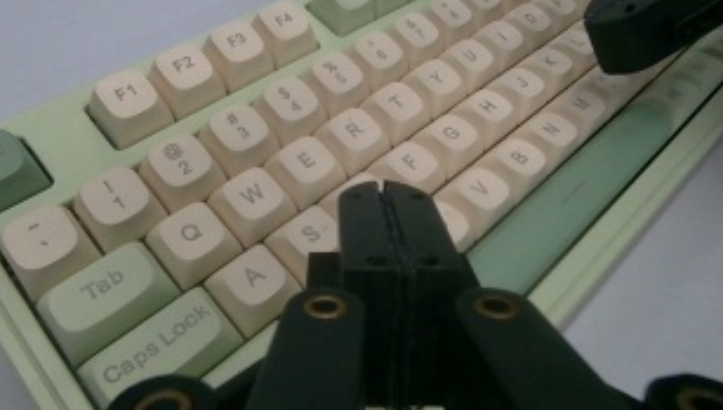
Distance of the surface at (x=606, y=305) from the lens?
167 millimeters

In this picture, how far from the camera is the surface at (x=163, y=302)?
118 millimeters

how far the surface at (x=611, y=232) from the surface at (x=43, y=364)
153 millimeters

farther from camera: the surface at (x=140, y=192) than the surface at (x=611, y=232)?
no

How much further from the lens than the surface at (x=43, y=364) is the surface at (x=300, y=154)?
37 millimeters

